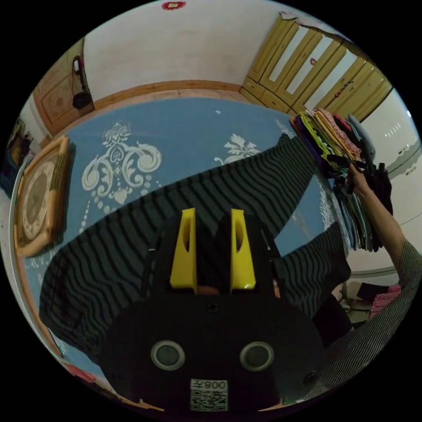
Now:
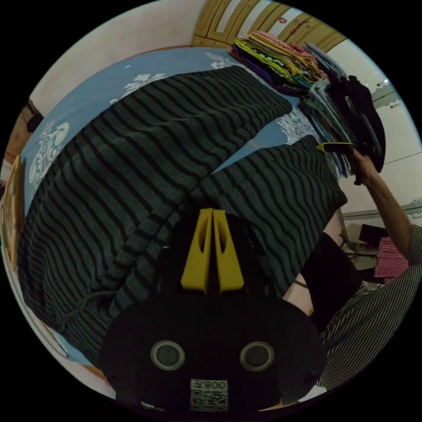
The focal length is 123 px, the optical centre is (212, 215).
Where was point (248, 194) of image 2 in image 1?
[301, 273]
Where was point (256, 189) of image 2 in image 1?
[306, 270]
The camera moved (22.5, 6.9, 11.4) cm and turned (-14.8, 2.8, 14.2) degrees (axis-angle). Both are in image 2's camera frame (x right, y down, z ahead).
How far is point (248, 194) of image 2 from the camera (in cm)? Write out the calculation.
Same point in image 1: (301, 273)
Lens distortion: too large to triangulate
Depth by eye ≈ 23.5 cm
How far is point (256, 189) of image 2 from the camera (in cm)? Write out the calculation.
Same point in image 1: (306, 270)
Lens distortion: too large to triangulate
Depth by eye ≈ 23.8 cm
